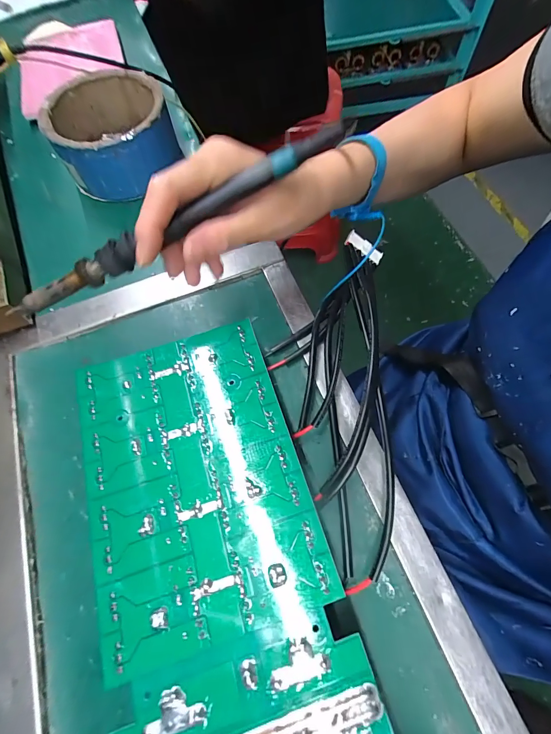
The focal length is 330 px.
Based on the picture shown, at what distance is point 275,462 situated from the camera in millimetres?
202

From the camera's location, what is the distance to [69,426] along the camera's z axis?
275 millimetres

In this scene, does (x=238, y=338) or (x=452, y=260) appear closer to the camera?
(x=238, y=338)

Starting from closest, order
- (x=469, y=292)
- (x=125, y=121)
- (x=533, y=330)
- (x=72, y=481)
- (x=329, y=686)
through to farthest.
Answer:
(x=329, y=686)
(x=533, y=330)
(x=72, y=481)
(x=125, y=121)
(x=469, y=292)

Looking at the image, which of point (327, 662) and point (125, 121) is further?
point (125, 121)

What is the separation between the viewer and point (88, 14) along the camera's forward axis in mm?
547

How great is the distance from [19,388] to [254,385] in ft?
0.71

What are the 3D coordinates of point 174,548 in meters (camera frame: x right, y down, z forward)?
(-0.058, 0.104, 0.187)

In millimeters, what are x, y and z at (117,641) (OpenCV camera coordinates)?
(-82, 143, 171)

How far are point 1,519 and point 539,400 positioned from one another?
37.3 centimetres

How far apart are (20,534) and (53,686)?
9.8 centimetres

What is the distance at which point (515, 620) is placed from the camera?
30.8cm

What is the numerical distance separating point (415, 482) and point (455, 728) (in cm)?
16.1

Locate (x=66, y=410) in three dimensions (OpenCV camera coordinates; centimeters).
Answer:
(-17.8, 3.7, 28.0)

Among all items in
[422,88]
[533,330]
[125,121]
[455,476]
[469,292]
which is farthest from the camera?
[422,88]

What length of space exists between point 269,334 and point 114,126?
1.111 ft

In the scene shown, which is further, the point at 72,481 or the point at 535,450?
the point at 72,481

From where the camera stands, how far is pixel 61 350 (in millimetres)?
300

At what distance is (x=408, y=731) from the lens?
0.20 m

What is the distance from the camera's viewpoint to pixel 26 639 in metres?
0.21

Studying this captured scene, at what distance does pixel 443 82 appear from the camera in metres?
1.41

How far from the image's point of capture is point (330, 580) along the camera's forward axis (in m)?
0.18

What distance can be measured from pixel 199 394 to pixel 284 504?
0.09 meters
